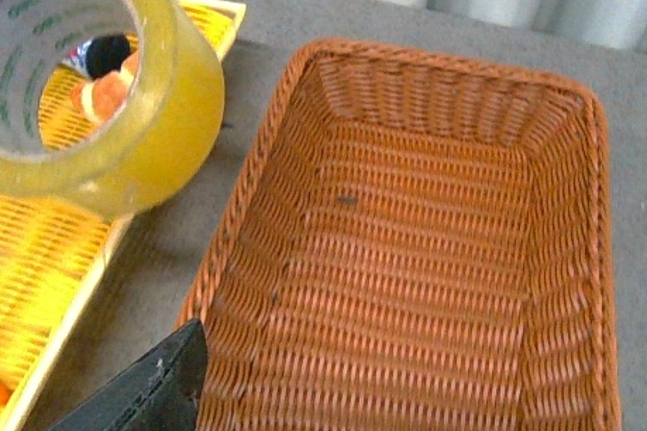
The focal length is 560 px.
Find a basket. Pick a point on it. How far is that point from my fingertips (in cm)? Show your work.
Where the fingertips would meet: at (426, 334), depth: about 10.0 cm
Basket: at (402, 293), depth: about 38.6 cm
Ahead = object depth - fingertip depth = 38.6 - 10.0 = 28.6 cm
Right of the fingertips: about 0.6 cm
Down from the fingertips: about 3.6 cm
Straight-line distance = sqrt(ahead^2 + right^2 + down^2) = sqrt(28.6^2 + 0.6^2 + 3.6^2) = 28.8 cm
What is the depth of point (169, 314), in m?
0.375
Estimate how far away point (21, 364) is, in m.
0.343
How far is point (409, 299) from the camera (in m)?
0.384
